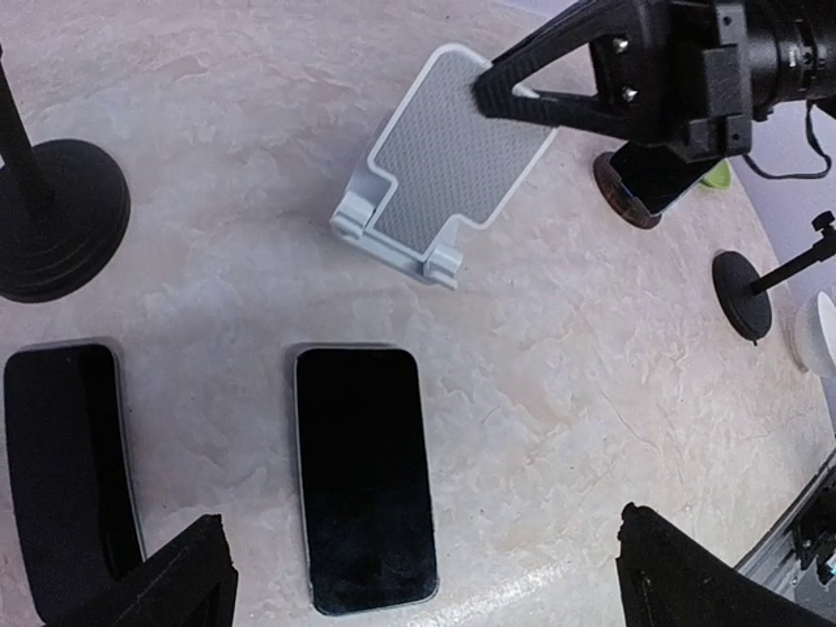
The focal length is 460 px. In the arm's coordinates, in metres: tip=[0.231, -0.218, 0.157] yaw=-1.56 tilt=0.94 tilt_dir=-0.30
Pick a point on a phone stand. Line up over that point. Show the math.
Phone stand: at (442, 169)
Going straight down, the gripper lands at: (318, 522)
Error right in the image ≈ 0.029 m
Error up in the image ≈ 0.147 m
Image right, in the arm's axes = (cos(yaw), sin(yaw)) = (cos(-1.56), sin(-1.56)) = (0.011, -1.000)
Image up, in the arm's axes = (-sin(yaw), cos(yaw)) = (1.000, 0.011)
Move = error right × image right + error up × image up = 0.029 × (0.011, -1.000) + 0.147 × (1.000, 0.011) = (0.147, -0.027) m
New position = tip + move = (0.231, -0.218) + (0.147, -0.027) = (0.378, -0.245) m
Distance to move = √(0.147² + (-0.027)²) = 0.149 m
Lined up before the move (within 0.02 m)? 0.149 ≥ 0.02, so no
